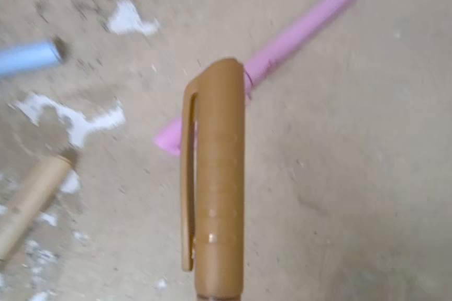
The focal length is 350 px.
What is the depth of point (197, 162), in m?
0.092
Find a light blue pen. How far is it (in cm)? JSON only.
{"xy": [32, 56], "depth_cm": 20.3}
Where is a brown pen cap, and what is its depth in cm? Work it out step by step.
Position in the image: (214, 93)
Opposite edges: (211, 297), (213, 63)
Size in the image = √((213 - 211)² + (297 - 63)²) = 234 px
Real size ≈ 5.6 cm
Distance = focal length · real size / size in the image = 350 · 5.6 / 234 = 8.4 cm
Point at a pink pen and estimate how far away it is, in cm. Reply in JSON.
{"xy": [280, 47], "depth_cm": 18.7}
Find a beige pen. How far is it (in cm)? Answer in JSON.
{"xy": [50, 172], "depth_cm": 18.5}
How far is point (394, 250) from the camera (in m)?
0.168
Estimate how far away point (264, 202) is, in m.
0.180
